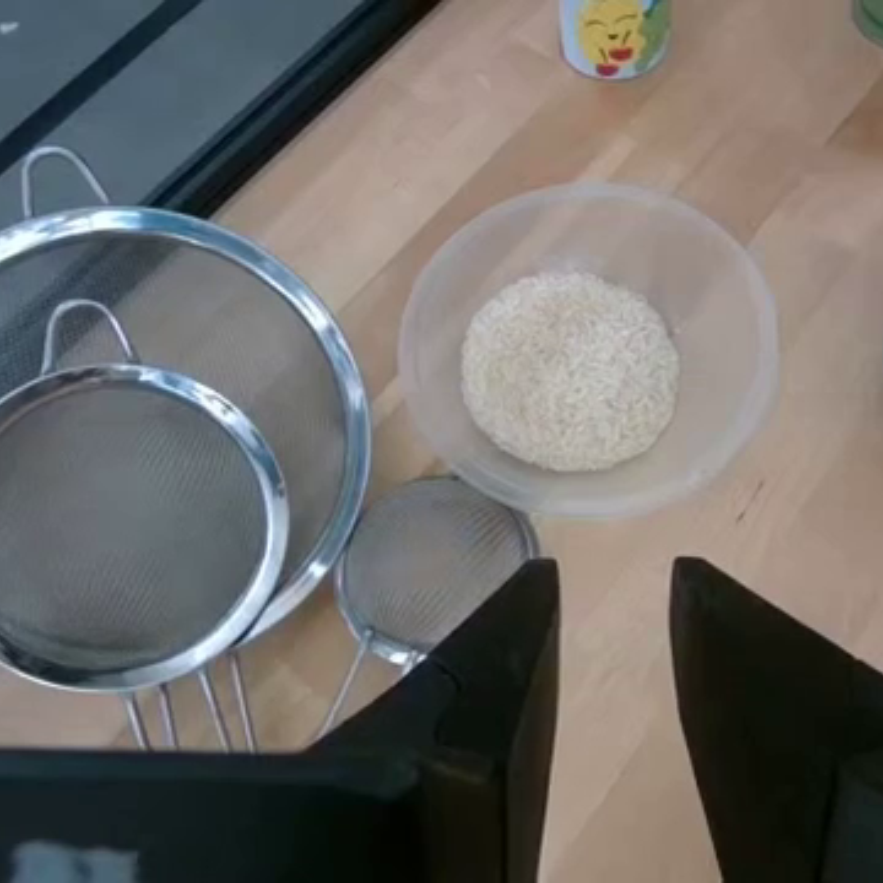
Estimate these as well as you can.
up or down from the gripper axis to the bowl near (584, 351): Down.
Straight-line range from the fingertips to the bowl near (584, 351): 27 cm.
